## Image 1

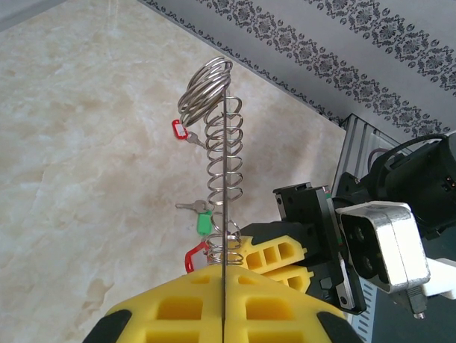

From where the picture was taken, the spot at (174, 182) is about 50 centimeters away.
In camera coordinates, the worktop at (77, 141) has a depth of 48 centimeters.
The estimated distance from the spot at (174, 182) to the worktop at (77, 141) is 17 centimeters.
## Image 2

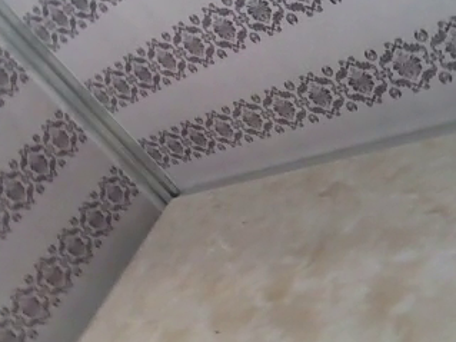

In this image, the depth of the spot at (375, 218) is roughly 59 centimeters.
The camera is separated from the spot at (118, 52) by 83 centimeters.
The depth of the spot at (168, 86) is 83 centimeters.
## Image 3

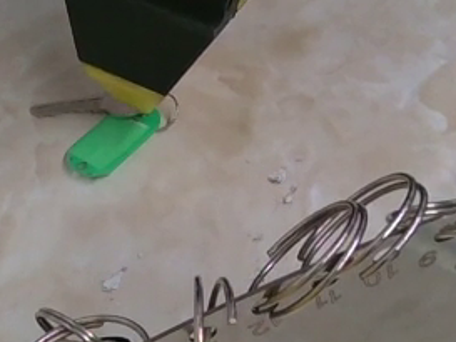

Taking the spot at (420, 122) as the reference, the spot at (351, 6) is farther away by 5 centimeters.
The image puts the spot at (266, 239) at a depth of 26 centimeters.
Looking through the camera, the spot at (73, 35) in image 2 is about 84 centimeters away.
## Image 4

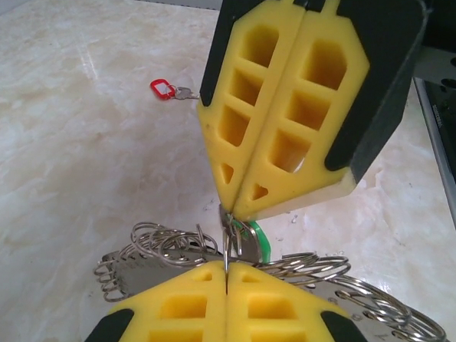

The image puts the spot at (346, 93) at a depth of 7 centimeters.
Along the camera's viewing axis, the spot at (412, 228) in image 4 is 26 centimeters out.
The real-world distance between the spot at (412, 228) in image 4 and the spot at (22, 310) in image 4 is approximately 31 centimeters.
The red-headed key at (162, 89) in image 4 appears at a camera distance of 39 centimeters.
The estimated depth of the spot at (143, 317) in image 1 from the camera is 6 centimeters.
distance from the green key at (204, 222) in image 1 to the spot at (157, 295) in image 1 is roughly 41 centimeters
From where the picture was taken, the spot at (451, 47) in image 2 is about 59 centimeters away.
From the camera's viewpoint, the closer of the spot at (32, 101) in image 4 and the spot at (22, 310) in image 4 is the spot at (22, 310) in image 4.
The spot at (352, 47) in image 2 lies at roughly 64 centimeters from the camera.
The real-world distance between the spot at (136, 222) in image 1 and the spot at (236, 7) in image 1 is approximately 58 centimeters.
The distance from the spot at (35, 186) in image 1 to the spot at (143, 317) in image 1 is 44 centimeters.
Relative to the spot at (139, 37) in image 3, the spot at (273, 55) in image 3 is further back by 9 centimeters.
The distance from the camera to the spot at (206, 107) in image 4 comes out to 10 centimeters.
